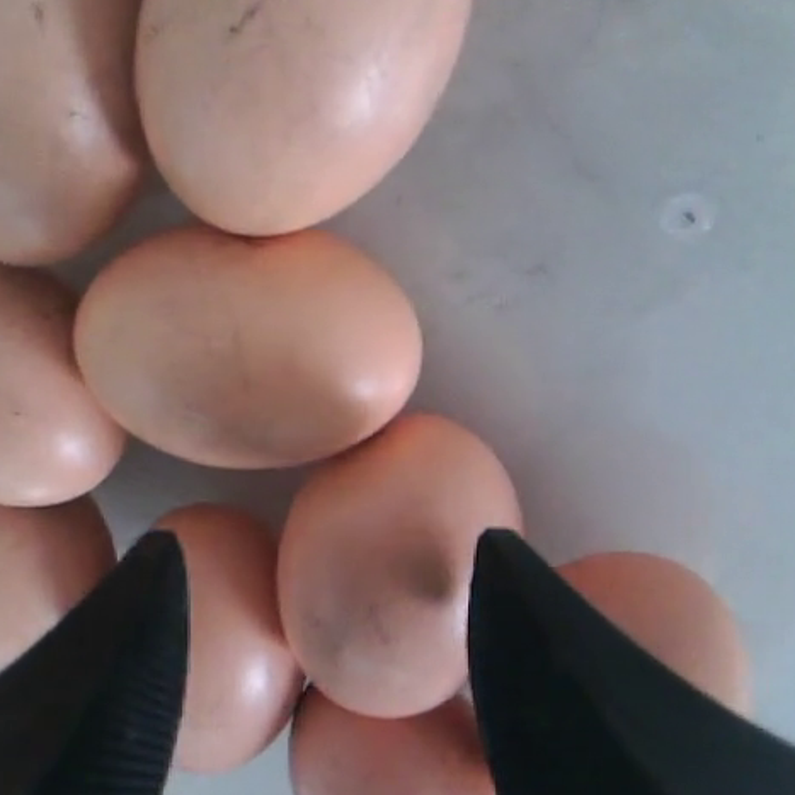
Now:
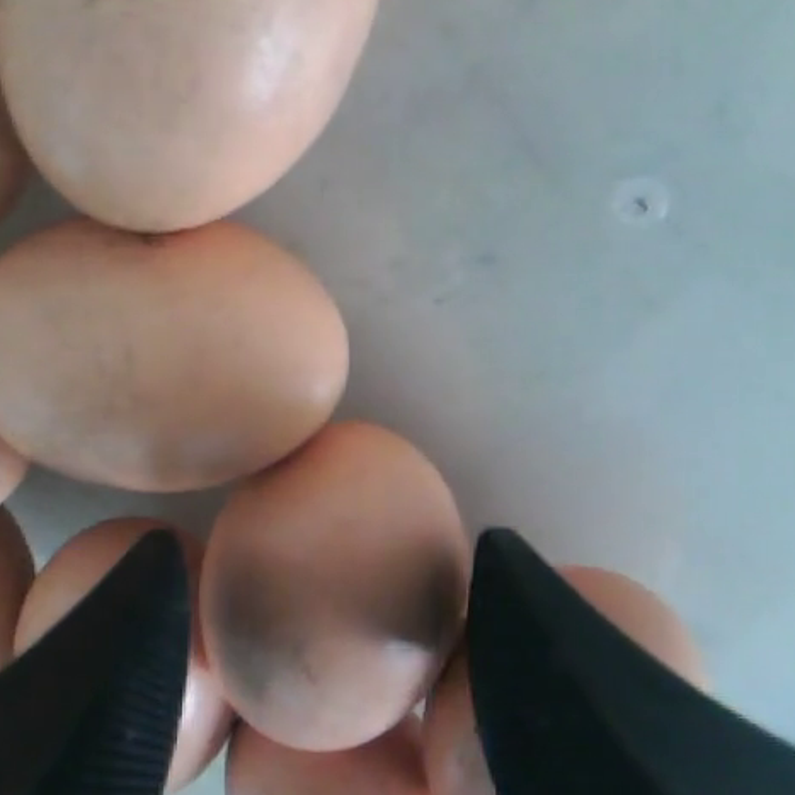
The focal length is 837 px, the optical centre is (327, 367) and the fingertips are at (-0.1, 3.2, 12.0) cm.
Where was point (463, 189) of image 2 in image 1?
[526, 203]
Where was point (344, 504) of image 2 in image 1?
[411, 488]
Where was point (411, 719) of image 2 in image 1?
[463, 695]
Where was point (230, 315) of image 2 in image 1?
[320, 312]
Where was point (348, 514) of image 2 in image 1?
[415, 496]
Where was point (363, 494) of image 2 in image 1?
[428, 479]
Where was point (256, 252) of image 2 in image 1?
[342, 257]
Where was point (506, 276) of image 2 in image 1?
[561, 282]
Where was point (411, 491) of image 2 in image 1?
[472, 476]
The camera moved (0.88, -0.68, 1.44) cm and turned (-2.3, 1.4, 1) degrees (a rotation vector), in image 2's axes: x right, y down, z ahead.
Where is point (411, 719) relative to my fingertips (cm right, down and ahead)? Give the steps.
Same point in image 1: (463, 695)
Lens distortion: small
Corrected for the turn = (463, 695) rotated by (2.3, -1.4, -1) degrees = (446, 654)
Parallax in y = 654 - 719 = -65 px
Pixels from centre = 654 - 367 = 287 px
Depth = (focal length × move down - pixels from centre × move ahead) / parallax = (837 × (-0.68) - 287 × 1.44) / (-65) = (-569.16 - 413.28) / (-65) = -982.44 / (-65) = 15.1 cm
Right of the camera = (x - centre x) × depth / focal length = (411 - 327) × 15.1 / 837 = 1.5 cm
Down from the camera = (y - centre y) × depth / focal length = (719 - 367) × 15.1 / 837 = 6.4 cm
From the fingertips = (right, down, depth) - fingertips = (1.5, 6.4, 15.1) - (-0.1, 3.2, 12.0) = (1.6, 3.2, 3.1) cm
If I closed now, would that point be between the fingertips? no
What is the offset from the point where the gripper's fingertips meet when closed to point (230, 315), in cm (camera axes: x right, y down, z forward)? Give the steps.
Same point in image 1: (320, 312)
Lens distortion: small
Corrected for the turn = (320, 312) rotated by (2.3, -1.4, -1) degrees = (298, 278)
Parallax in x = 298 - 230 = 68 px
Pixels from centre = 298 - 327 = -29 px
Depth = (focal length × move right - pixels from centre × move ahead) / parallax = (837 × 0.88 - (-29) × 1.44) / 68 = (736.56 - (-41.76)) / 68 = 778.32 / 68 = 11.4 cm
Right of the camera = (x - centre x) × depth / focal length = (230 - 327) × 11.4 / 837 = -1.3 cm
Down from the camera = (y - centre y) × depth / focal length = (315 - 367) × 11.4 / 837 = -0.7 cm
From the fingertips = (right, down, depth) - fingertips = (-1.3, -0.7, 11.4) - (-0.1, 3.2, 12.0) = (-1.2, -3.9, -0.6) cm
If I closed now, would that point be between the fingertips? no
